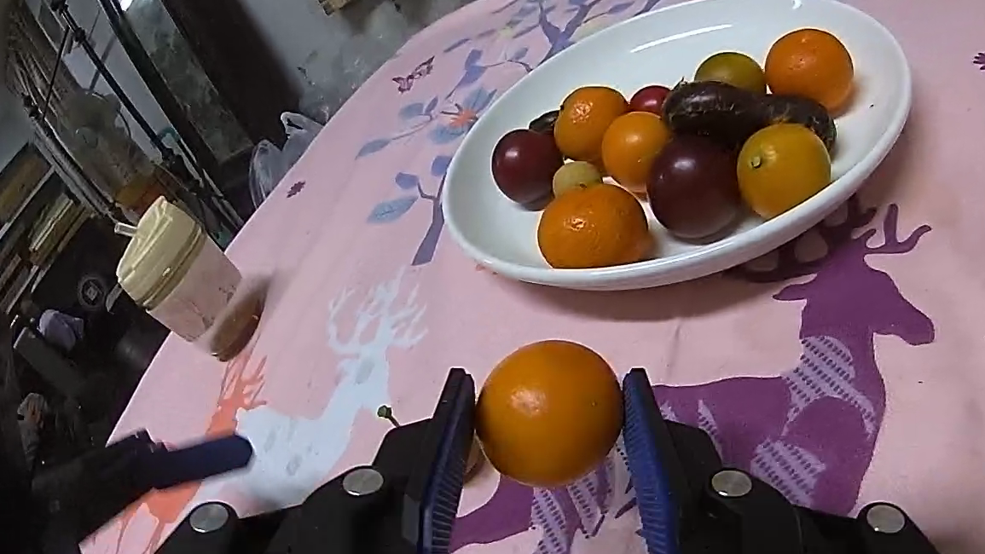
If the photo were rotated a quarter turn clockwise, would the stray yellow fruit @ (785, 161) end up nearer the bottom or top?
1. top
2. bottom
2
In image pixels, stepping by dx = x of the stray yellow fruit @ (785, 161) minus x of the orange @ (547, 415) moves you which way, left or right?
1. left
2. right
2
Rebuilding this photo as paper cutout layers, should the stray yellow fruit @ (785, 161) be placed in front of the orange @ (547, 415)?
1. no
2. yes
1
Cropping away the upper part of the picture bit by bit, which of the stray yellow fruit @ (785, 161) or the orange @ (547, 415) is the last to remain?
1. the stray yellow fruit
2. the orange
2
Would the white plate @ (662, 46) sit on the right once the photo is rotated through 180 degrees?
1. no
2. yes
1
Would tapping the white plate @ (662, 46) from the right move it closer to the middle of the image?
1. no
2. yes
2
